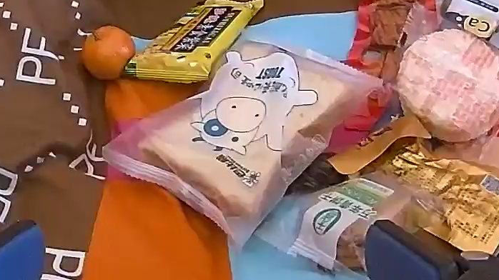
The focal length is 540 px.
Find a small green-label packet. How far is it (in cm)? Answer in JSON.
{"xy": [336, 220], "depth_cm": 22.7}
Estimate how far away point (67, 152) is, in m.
0.29
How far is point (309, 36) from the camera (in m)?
0.36
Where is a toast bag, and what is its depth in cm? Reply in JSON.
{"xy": [249, 135], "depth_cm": 27.6}
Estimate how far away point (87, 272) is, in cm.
22.2
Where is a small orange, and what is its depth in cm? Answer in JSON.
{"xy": [107, 52], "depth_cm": 32.8}
